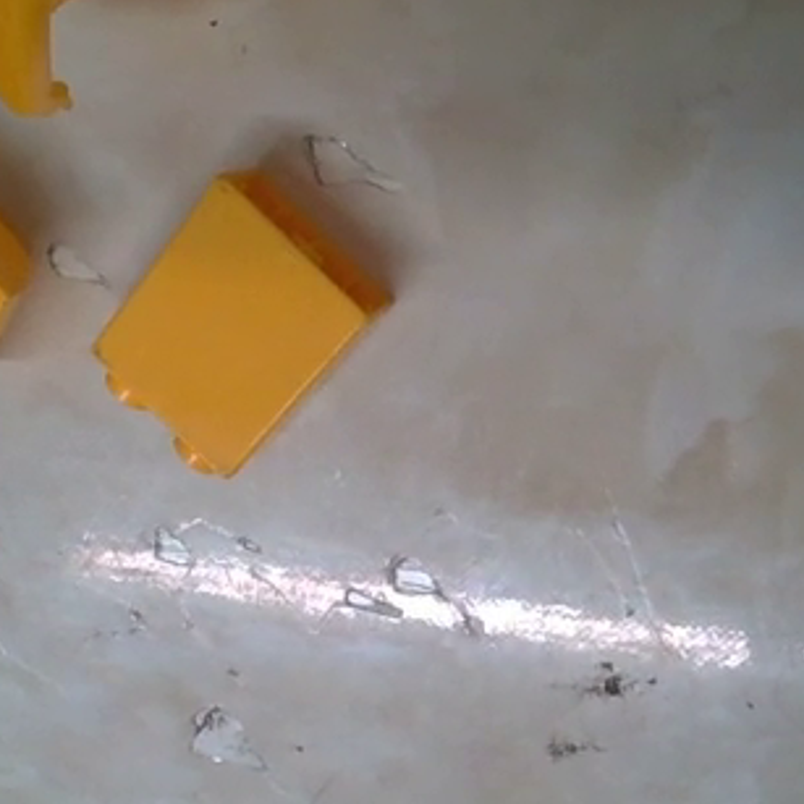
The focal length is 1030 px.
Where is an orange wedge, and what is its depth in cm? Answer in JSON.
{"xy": [239, 320], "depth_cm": 16.1}
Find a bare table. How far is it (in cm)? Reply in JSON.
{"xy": [763, 433], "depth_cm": 16.6}
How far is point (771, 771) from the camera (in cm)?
18.8
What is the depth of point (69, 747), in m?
0.223
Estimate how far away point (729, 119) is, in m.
0.150
